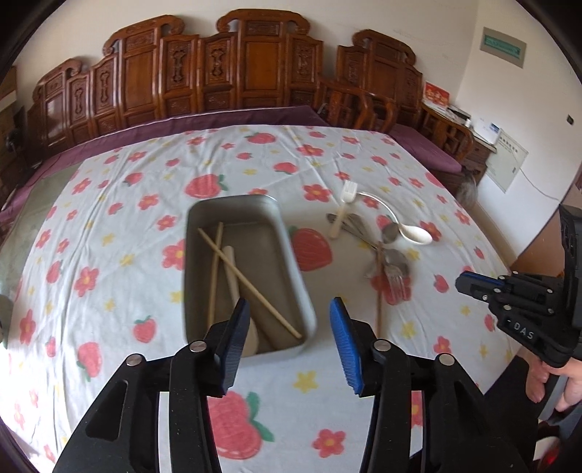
Relative to the camera, the point at (362,156) sits at a depth of 0.545 m.
The z-distance from the camera to the point at (266,126) is 0.605 m.
Measured from the camera, the point at (333,426) is 0.174 m away.
How much farther the point at (441,181) is than the point at (301,226) from the camera: 0.658 m.
The distance from the camera to the point at (397,221) is 0.371 m.
